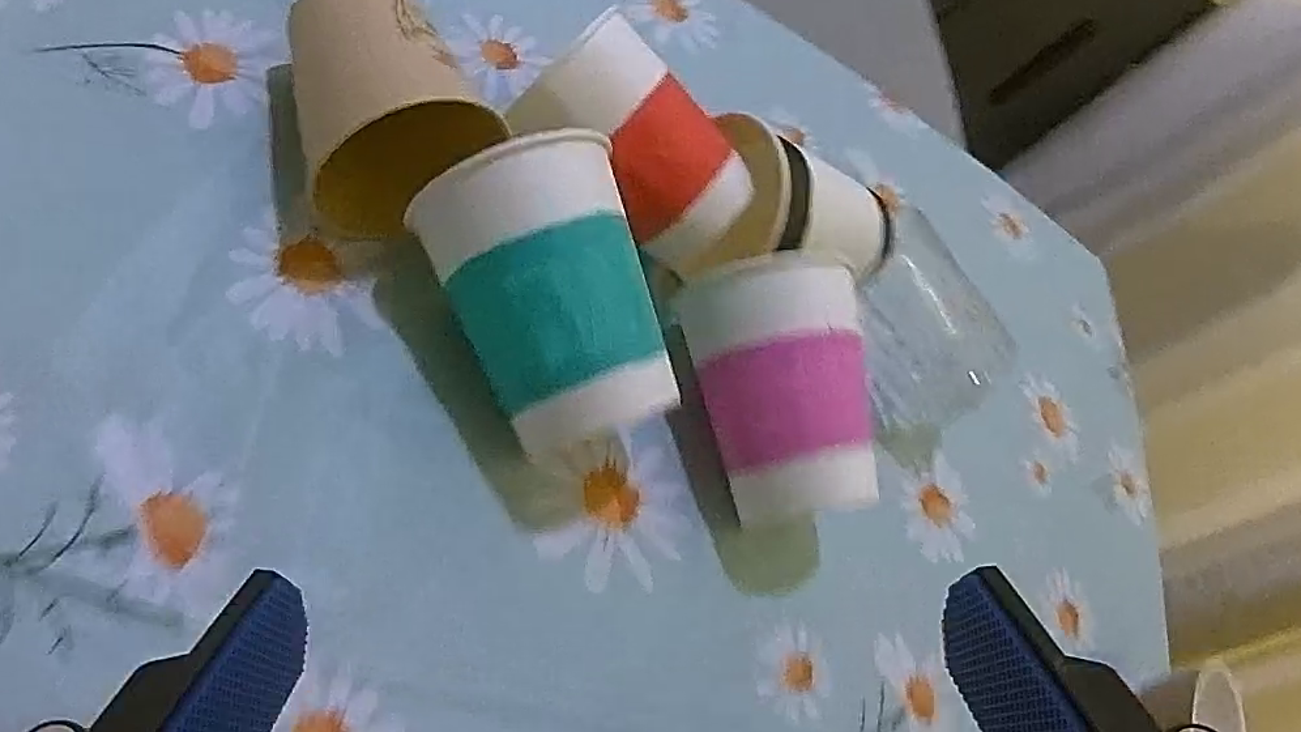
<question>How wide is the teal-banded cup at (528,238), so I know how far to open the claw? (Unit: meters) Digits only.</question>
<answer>0.059</answer>
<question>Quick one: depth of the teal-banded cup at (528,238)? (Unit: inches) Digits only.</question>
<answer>9.3</answer>
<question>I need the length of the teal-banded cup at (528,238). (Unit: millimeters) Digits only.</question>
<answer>92</answer>
